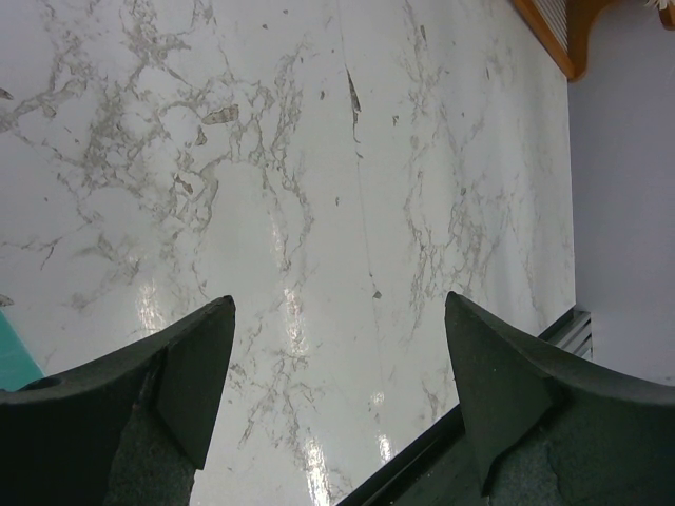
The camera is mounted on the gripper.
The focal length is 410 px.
Input: Work out how far pixel (159, 176) is from the camera's viewpoint. In centimetres, please.
Output: 22.5 centimeters.
Input: Work out how far pixel (10, 359) is from the camera's viewpoint. In centimetres, please.
Output: 18.1 centimeters.
Input: Work out how far pixel (345, 377) is from the camera's viewpoint. In centimetres, please.
Output: 32.9 centimeters.
Input: Work out how far pixel (342, 474) is from the camera's viewpoint. In centimetres, please.
Output: 33.0 centimeters.
Input: Work out how far pixel (362, 183) is from the camera's viewpoint. In centimetres, please.
Output: 33.7 centimeters.
Input: Work out how far pixel (92, 212) is from the camera's viewpoint. In centimetres, please.
Output: 20.3 centimeters.
Input: What's the depth of pixel (400, 344) in this frame? In centimetres, please.
Output: 37.7 centimeters.
